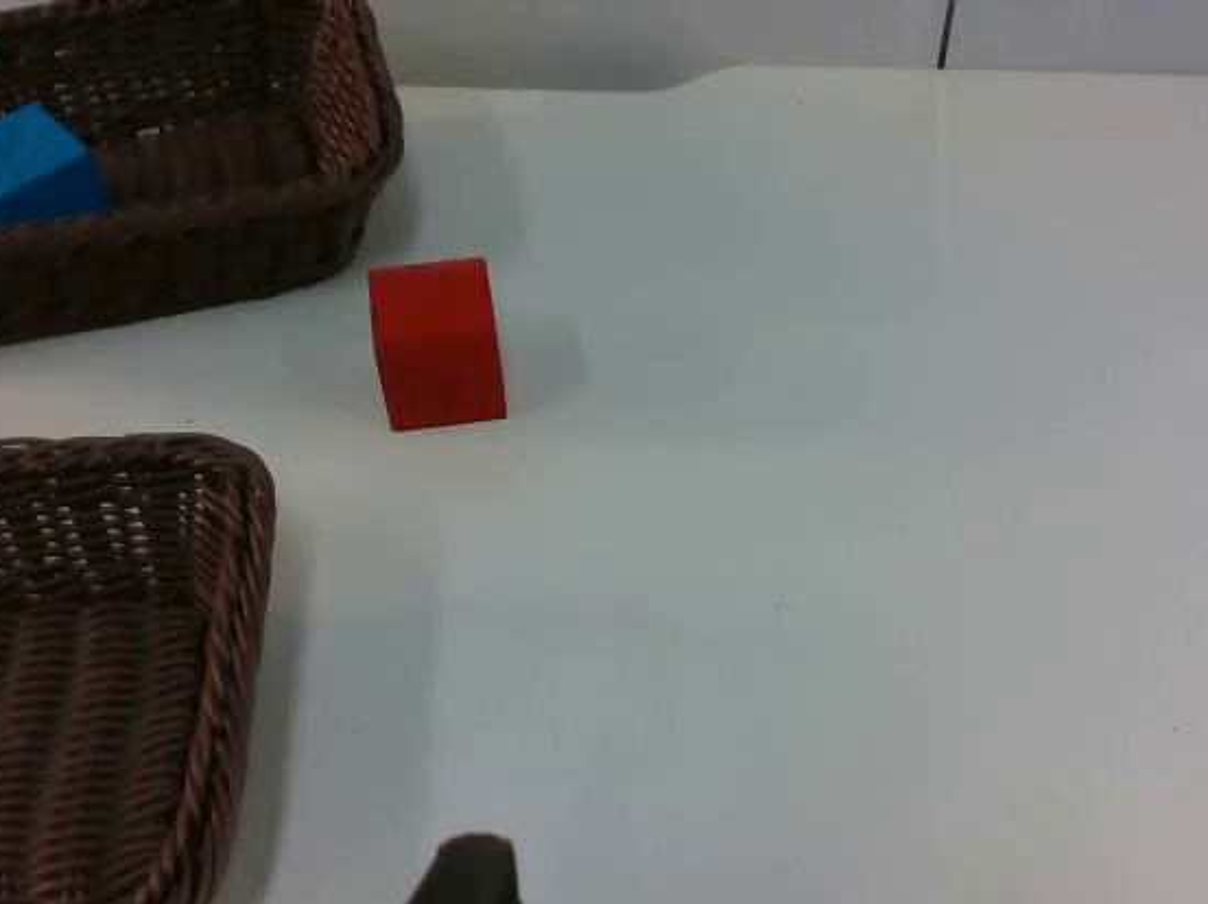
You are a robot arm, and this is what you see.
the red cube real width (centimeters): 5.0
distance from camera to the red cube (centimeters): 52.5
